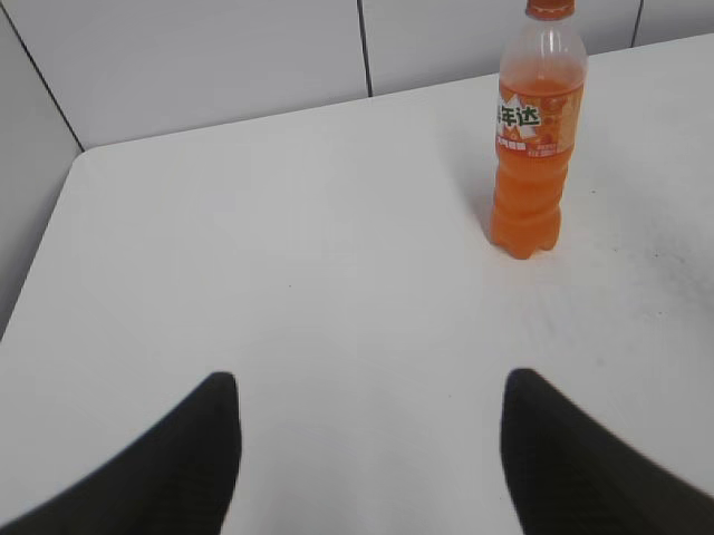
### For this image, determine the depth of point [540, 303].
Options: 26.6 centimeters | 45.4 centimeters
45.4 centimeters

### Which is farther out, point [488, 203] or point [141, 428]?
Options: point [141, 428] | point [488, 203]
point [488, 203]

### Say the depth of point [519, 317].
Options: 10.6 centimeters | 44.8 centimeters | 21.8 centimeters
44.8 centimeters

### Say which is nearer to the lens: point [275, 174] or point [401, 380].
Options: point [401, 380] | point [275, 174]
point [401, 380]

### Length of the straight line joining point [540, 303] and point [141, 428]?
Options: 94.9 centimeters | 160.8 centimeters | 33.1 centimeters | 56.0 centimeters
33.1 centimeters

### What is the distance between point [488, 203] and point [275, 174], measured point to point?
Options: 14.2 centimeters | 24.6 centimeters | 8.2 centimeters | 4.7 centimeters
24.6 centimeters

